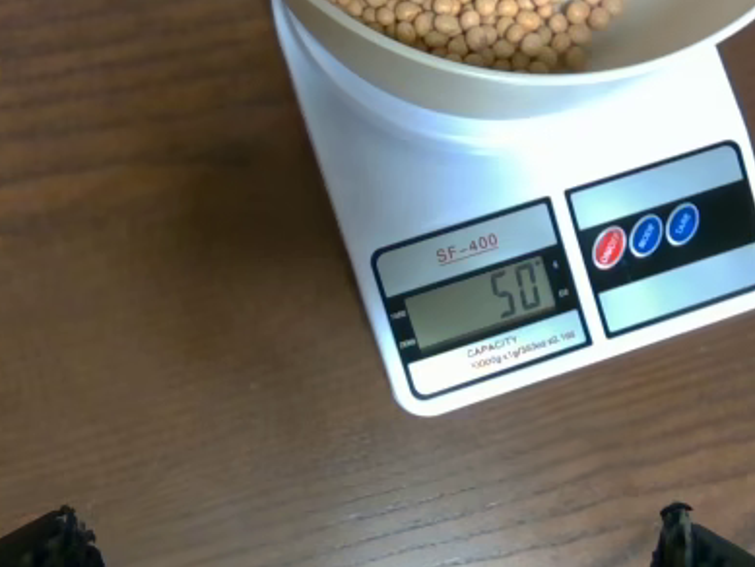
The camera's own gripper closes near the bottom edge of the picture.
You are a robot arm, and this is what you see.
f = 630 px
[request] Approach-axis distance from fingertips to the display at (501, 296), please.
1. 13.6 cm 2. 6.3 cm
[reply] 1
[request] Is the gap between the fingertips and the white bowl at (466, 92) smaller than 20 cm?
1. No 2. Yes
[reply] 2
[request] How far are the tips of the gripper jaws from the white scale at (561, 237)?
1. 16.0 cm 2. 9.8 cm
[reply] 1
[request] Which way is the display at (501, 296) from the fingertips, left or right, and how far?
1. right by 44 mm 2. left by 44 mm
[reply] 1
